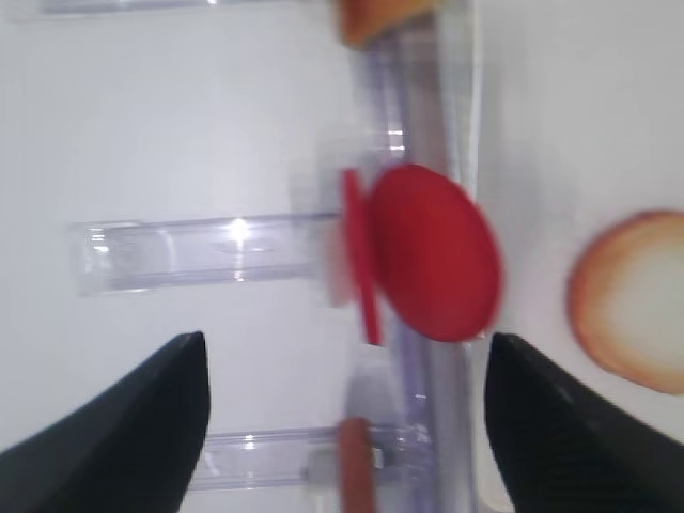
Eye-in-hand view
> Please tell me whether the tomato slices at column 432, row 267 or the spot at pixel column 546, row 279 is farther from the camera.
The spot at pixel column 546, row 279
